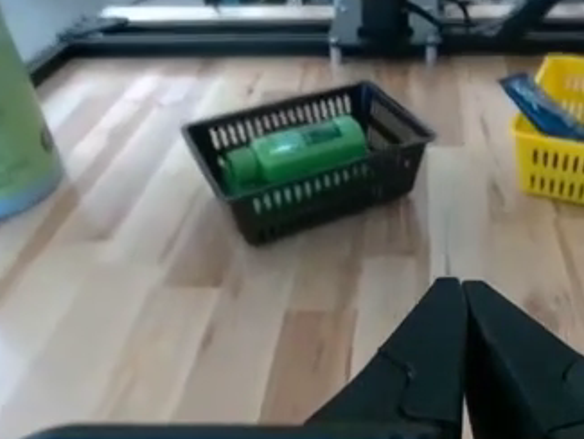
<question>Distance from camera: which is greater, point (250, 103) or the black basket at (371, 184)? Format: JSON</question>
<answer>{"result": "point (250, 103)"}</answer>
<question>Distance from camera: which is greater, point (554, 231) or point (123, 416)? Format: JSON</question>
<answer>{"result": "point (554, 231)"}</answer>
<question>Distance from camera: which is greater, point (455, 13) or point (356, 384)? Format: JSON</question>
<answer>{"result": "point (455, 13)"}</answer>
<question>Distance from camera: which is greater, point (329, 35) or point (90, 243)? Format: JSON</question>
<answer>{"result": "point (329, 35)"}</answer>
<question>Please compute the straight-line distance between point (123, 416) and the black basket at (371, 184). (in mm) Format: JSON</question>
<answer>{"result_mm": 207}</answer>
